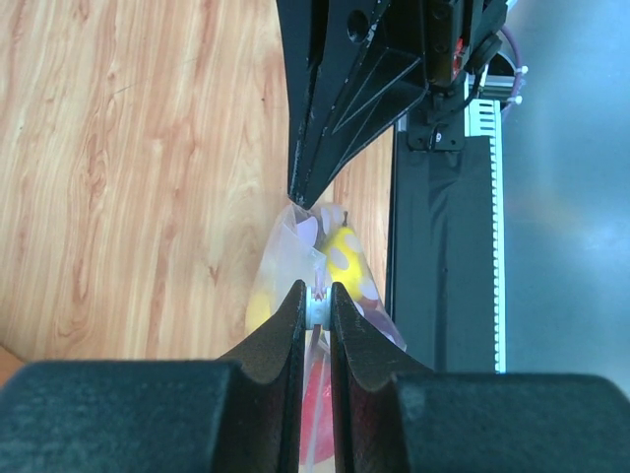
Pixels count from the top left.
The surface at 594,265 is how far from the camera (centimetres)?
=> The camera is 45.4 centimetres from the surface at 594,265.
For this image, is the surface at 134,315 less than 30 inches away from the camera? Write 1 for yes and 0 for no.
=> 1
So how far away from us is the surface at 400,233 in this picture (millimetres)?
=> It's roughly 461 millimetres from the lens.
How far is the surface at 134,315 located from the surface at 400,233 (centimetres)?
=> About 32.8 centimetres, straight-line.
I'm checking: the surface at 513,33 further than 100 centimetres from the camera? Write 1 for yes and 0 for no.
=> 0
